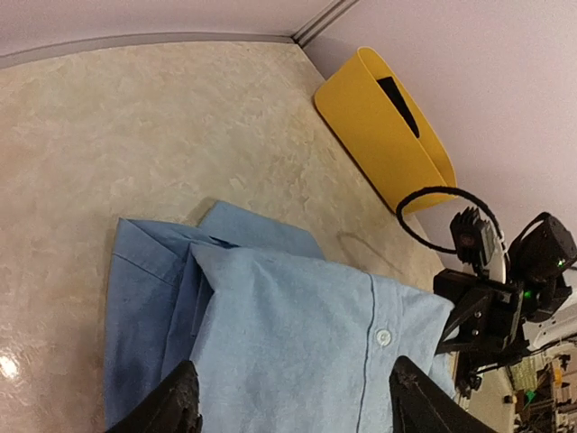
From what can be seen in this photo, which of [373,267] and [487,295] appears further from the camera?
[373,267]

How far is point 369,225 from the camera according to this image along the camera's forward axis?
484 mm

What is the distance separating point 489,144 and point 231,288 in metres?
0.646

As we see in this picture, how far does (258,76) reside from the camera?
443mm

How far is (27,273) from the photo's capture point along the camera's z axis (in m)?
0.155

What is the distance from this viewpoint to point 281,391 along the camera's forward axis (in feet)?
0.607

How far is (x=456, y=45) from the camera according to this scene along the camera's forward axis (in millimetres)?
532

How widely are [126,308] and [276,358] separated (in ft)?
0.351

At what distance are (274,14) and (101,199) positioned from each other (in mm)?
473

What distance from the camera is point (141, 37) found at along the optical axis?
310 mm

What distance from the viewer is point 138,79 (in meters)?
0.282

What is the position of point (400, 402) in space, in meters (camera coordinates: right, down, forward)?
(0.034, 0.056, 0.082)

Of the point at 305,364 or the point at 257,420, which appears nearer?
the point at 257,420

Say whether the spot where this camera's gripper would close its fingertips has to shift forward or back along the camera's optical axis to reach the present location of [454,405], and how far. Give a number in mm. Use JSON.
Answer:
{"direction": "back", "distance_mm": 33}

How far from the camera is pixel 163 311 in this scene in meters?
0.210

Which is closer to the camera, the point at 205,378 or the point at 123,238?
the point at 205,378

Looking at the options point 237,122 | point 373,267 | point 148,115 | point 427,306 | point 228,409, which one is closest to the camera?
point 228,409

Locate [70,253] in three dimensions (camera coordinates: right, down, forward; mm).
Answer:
(-150, 25, 182)

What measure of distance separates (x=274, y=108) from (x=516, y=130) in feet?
1.688

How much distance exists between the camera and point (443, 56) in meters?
0.557

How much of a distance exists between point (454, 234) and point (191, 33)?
41.4 centimetres

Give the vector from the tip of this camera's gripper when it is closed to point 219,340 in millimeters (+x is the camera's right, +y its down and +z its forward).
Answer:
(-43, 23, 84)

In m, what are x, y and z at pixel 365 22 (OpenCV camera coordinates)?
(0.169, -0.432, 0.602)

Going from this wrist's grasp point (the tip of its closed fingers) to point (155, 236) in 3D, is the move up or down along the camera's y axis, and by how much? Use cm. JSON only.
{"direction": "up", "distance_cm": 3.6}

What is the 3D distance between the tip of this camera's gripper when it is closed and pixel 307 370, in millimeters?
113

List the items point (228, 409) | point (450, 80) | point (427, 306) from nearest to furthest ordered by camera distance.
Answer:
point (228, 409) < point (427, 306) < point (450, 80)

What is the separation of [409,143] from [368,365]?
36.0 cm
